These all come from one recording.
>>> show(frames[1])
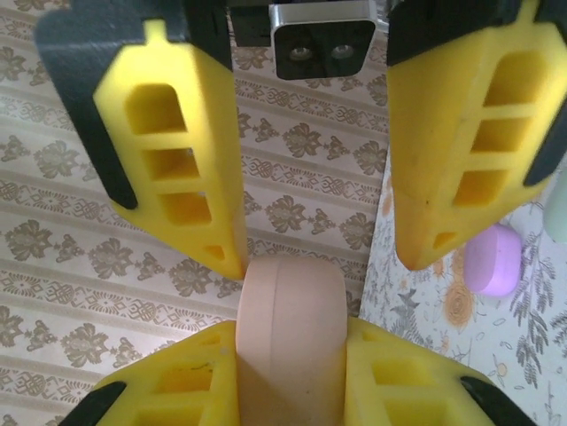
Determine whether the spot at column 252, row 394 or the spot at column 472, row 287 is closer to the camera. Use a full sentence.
When the spot at column 252, row 394 and the spot at column 472, row 287 are compared by distance to the camera, the closer is the spot at column 252, row 394.
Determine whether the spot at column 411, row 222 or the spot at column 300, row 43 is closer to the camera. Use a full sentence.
In this photo, of the spot at column 411, row 222 and the spot at column 300, row 43, the one closer to the camera is the spot at column 411, row 222.
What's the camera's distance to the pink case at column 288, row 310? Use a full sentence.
The picture puts the pink case at column 288, row 310 at a depth of 7.5 cm.
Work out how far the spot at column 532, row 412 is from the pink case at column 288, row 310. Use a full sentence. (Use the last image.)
The spot at column 532, row 412 and the pink case at column 288, row 310 are 24.6 cm apart.
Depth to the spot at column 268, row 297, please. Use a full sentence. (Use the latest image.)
Relative to the camera, the spot at column 268, row 297 sits at a depth of 7.7 cm.
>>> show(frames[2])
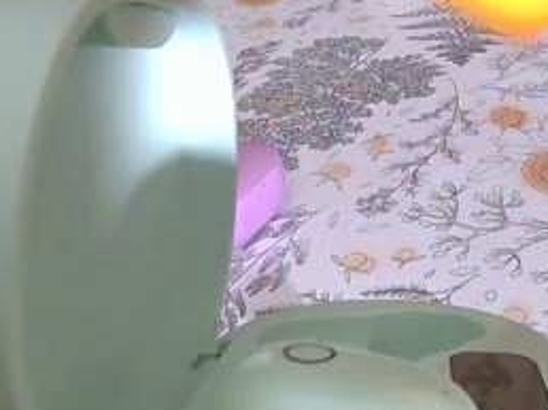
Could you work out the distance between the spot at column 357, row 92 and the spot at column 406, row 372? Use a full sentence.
The distance separating the spot at column 357, row 92 and the spot at column 406, row 372 is roughly 39.7 cm.
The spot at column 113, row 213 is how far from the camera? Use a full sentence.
Along the camera's viewing axis, the spot at column 113, row 213 is 7.6 cm out.
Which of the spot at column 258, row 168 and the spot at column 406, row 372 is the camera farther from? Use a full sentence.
Ranking the spot at column 258, row 168 and the spot at column 406, row 372 by depth, the farther comes out as the spot at column 258, row 168.
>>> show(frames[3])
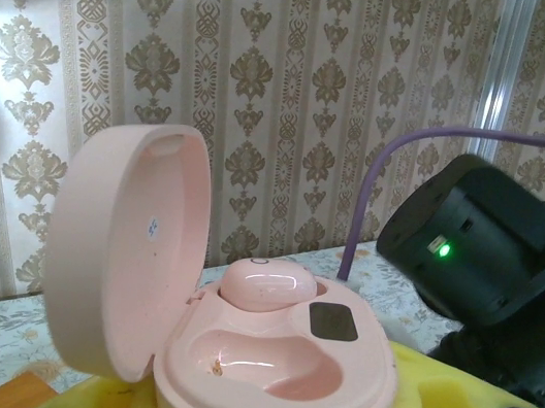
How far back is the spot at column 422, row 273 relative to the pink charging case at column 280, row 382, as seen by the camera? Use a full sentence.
Taking the pink charging case at column 280, row 382 as the reference, the spot at column 422, row 273 is farther away by 12.6 cm.
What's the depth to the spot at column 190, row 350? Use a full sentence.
The distance from the camera to the spot at column 190, row 350 is 6.3 cm.
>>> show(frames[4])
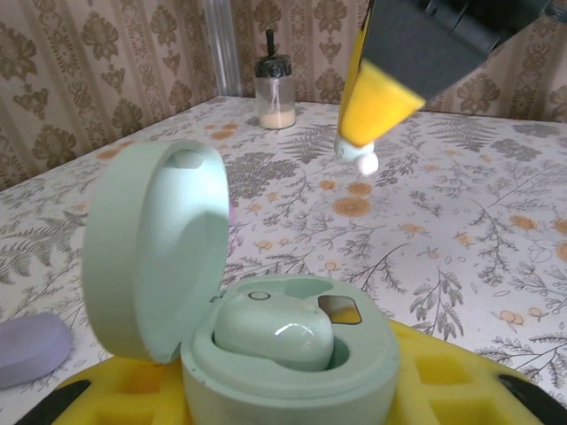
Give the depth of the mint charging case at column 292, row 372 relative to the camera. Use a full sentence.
From the look of it, the mint charging case at column 292, row 372 is 5.1 cm from the camera.
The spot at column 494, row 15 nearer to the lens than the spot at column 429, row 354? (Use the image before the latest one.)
No.
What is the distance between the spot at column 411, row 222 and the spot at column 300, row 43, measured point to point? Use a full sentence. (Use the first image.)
The spot at column 411, row 222 and the spot at column 300, row 43 are 9.3 cm apart.
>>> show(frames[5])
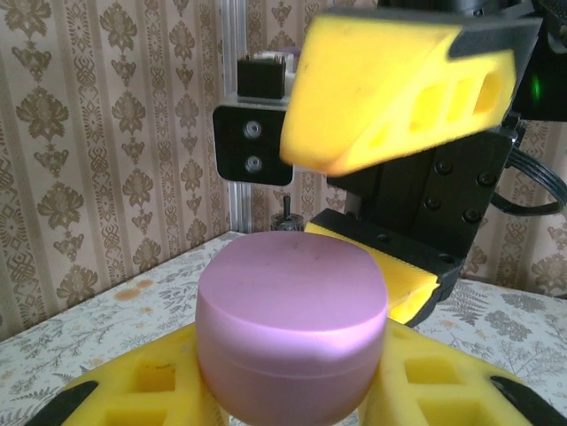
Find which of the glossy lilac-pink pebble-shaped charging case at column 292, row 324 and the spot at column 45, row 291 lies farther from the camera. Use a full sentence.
Between the spot at column 45, row 291 and the glossy lilac-pink pebble-shaped charging case at column 292, row 324, the one that lies farther from the camera is the spot at column 45, row 291.
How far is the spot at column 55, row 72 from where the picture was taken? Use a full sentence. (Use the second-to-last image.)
Along the camera's viewing axis, the spot at column 55, row 72 is 51.0 cm out.
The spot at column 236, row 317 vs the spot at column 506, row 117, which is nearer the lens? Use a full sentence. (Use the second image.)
For the spot at column 236, row 317 versus the spot at column 506, row 117, closer to the camera is the spot at column 236, row 317.
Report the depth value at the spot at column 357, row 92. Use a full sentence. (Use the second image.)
The spot at column 357, row 92 appears at a camera distance of 45.0 cm.
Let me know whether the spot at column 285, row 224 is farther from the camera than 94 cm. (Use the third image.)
No.
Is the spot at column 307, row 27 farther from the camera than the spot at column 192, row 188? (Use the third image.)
Yes.
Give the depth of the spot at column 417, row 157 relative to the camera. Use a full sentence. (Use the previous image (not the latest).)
The picture puts the spot at column 417, row 157 at a depth of 46.2 cm.
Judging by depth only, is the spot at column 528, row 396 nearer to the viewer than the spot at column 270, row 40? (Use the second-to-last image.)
Yes.
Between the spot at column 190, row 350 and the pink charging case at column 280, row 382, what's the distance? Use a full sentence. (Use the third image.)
Going straight from the spot at column 190, row 350 to the pink charging case at column 280, row 382 covers 1.5 cm.
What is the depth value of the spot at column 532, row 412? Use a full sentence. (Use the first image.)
Looking through the camera, the spot at column 532, row 412 is about 22.5 cm away.
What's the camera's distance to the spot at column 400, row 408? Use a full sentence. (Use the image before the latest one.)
The estimated depth of the spot at column 400, row 408 from the camera is 5.4 cm.
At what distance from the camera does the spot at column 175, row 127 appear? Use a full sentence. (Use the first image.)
The picture puts the spot at column 175, row 127 at a depth of 6.8 cm.
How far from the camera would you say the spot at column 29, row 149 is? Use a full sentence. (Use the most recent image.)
The spot at column 29, row 149 lies at roughly 47.5 cm from the camera.
